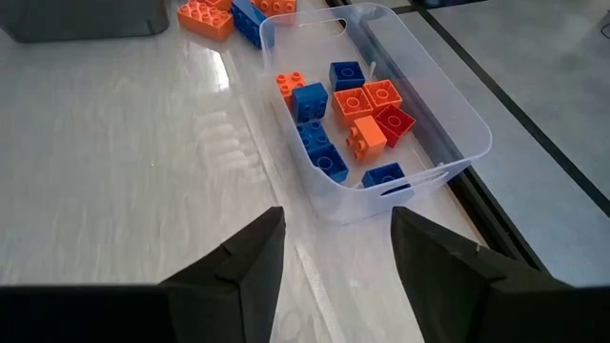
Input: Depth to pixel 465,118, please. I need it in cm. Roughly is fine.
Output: Roughly 26 centimetres
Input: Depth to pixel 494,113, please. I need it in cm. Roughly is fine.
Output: Roughly 159 centimetres
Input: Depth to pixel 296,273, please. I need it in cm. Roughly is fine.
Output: Roughly 25 centimetres
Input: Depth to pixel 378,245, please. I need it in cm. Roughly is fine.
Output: Roughly 27 centimetres
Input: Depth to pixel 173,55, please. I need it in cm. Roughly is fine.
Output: Roughly 37 centimetres
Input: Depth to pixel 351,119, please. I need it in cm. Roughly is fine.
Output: Roughly 32 centimetres
